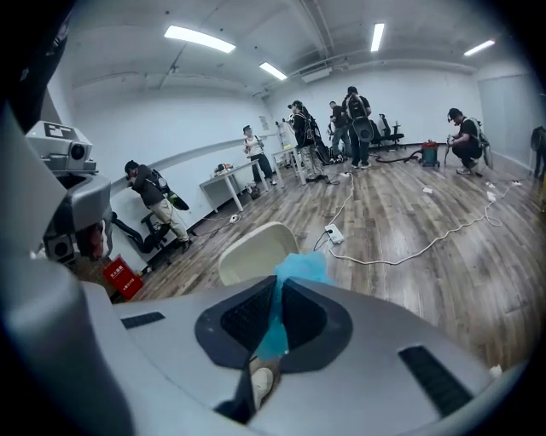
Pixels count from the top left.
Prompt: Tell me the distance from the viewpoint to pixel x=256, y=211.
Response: That's 206 centimetres.

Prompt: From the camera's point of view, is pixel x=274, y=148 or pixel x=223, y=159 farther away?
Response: Pixel x=274, y=148 sits farther back.

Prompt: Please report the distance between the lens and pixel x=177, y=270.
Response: 127 centimetres.

